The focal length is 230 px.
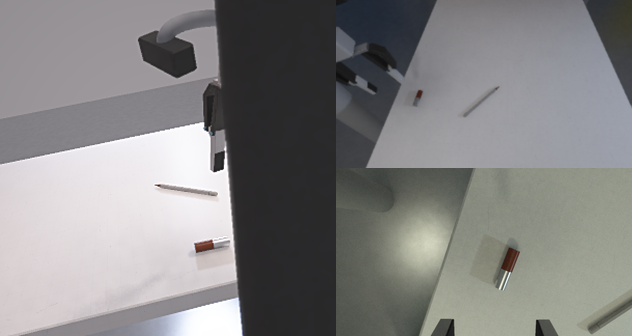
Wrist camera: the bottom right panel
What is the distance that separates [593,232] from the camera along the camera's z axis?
29.4cm

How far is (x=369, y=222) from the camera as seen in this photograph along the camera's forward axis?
0.849 meters

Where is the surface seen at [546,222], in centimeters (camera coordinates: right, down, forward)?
(7.8, -3.7, 28.3)

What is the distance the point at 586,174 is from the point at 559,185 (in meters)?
0.038

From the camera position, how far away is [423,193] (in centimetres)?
86.1

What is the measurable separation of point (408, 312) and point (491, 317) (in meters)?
0.705

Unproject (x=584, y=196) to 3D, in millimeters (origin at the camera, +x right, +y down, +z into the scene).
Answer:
(126, -69, 286)

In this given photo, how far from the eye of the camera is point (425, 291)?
90.7 centimetres

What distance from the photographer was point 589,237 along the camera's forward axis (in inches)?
11.56

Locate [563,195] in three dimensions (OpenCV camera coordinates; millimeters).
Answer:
(98, -70, 281)

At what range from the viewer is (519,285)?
0.947 ft

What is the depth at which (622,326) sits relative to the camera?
0.319 m

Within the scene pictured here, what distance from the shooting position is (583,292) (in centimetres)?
30.3

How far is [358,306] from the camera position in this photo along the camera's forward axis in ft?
2.889
